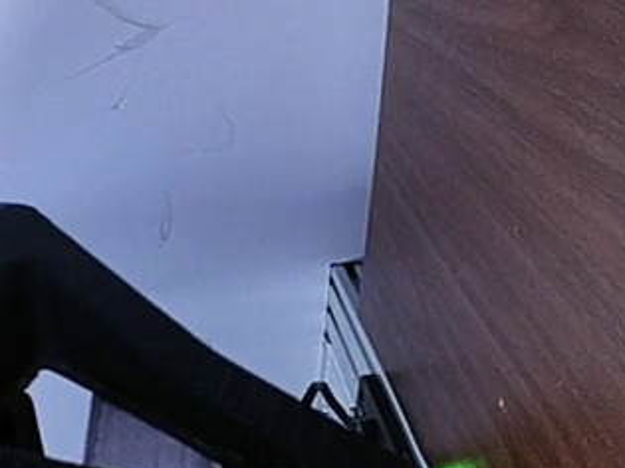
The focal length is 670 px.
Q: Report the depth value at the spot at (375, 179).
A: About 454 mm.
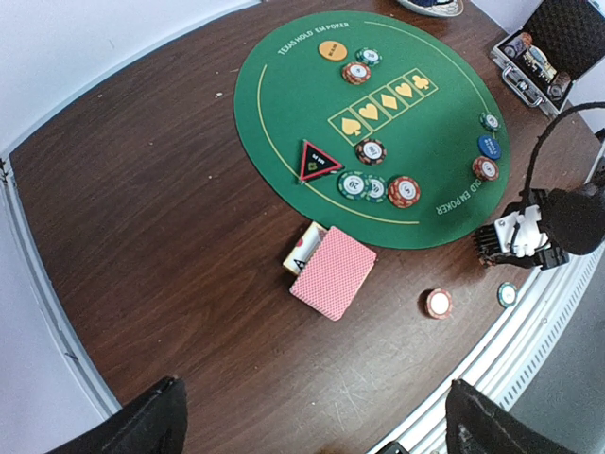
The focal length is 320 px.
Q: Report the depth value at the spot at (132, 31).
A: About 414 mm.
